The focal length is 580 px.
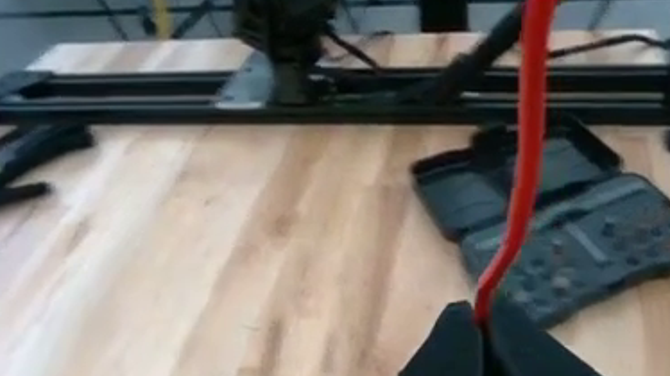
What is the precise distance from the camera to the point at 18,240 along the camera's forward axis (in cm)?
54.8

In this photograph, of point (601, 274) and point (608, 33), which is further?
point (608, 33)

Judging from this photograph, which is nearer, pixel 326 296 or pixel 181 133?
pixel 326 296

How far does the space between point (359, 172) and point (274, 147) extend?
9.9cm

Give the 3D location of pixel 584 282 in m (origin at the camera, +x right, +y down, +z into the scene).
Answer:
(0.165, 0.062, 0.361)

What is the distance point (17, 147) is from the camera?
64.2cm

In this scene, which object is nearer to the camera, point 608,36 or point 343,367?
point 343,367

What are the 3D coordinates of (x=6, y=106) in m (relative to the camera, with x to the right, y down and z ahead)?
(-0.356, -0.087, 0.705)

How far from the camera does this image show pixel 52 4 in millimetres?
3208

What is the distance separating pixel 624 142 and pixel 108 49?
2.133 ft

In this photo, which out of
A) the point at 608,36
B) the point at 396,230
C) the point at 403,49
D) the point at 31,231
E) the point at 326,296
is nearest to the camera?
the point at 326,296

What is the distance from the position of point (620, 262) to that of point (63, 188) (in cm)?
50.4

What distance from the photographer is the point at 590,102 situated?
0.51m

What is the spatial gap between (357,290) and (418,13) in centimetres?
66.9

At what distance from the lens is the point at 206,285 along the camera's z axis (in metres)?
0.46

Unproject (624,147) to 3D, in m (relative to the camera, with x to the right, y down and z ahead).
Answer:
(0.252, -0.036, 0.477)

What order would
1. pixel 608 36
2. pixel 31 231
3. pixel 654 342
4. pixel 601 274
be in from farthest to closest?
1. pixel 608 36
2. pixel 31 231
3. pixel 601 274
4. pixel 654 342

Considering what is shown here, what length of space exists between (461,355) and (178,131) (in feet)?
1.94

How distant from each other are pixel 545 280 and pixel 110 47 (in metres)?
0.67

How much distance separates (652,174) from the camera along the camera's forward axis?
44.6cm

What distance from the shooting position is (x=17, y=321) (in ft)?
1.55

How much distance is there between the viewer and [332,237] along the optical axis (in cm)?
47.0

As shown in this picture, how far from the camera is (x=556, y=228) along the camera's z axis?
1.309ft
